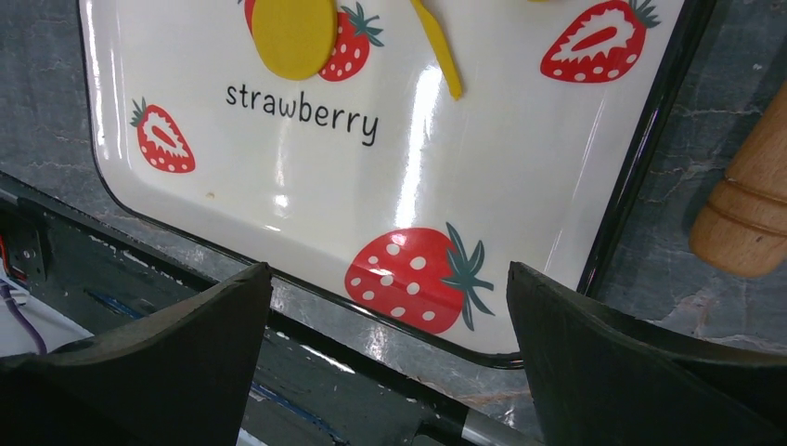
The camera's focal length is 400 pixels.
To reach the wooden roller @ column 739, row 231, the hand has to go right.
